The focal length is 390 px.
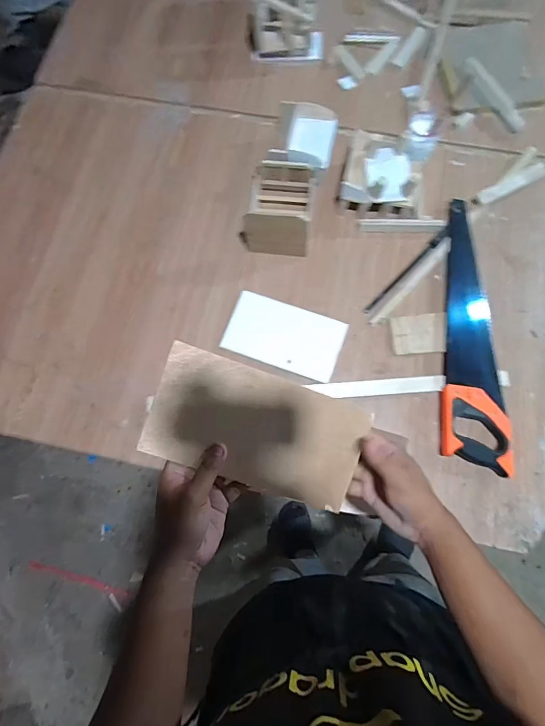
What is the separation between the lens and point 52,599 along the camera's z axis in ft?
4.10

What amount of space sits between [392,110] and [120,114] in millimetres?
629

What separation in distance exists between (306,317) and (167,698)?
0.59 metres

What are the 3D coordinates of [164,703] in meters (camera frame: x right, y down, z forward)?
(-0.097, 0.306, 0.352)

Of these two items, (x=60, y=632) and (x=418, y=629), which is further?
(x=60, y=632)

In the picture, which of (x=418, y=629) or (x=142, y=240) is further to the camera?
(x=142, y=240)

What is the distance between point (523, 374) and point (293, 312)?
44.0 centimetres

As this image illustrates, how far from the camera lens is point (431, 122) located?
0.76 meters

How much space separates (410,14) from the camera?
926 mm

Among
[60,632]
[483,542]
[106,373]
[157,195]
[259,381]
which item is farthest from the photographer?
[60,632]

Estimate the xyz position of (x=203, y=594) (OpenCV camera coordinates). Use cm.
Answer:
(-22.0, 74.0, 125.8)

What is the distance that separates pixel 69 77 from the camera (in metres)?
0.95

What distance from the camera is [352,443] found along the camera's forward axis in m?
0.44

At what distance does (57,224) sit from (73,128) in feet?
0.90

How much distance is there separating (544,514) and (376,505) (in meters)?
0.38

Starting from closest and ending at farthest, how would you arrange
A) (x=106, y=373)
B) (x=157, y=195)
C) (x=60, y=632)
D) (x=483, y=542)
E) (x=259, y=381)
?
(x=259, y=381) → (x=483, y=542) → (x=106, y=373) → (x=157, y=195) → (x=60, y=632)

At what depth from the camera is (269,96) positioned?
92.6 cm

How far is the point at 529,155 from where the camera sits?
0.80 meters

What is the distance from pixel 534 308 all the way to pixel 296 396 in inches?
22.87

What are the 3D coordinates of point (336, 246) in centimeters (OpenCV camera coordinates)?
(12.9, -23.4, 78.9)

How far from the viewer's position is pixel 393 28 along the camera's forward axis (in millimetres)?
917

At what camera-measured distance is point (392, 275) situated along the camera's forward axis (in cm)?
76.4

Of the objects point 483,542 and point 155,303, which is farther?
point 155,303
